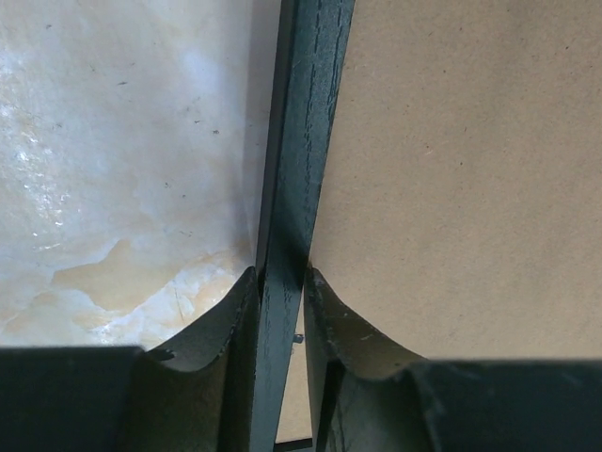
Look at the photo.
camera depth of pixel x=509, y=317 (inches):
7.9
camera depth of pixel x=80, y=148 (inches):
4.5
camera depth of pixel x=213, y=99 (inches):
4.6
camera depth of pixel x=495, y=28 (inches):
4.7
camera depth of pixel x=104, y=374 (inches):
1.2
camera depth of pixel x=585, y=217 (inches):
6.8
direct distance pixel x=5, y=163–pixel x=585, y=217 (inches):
8.4
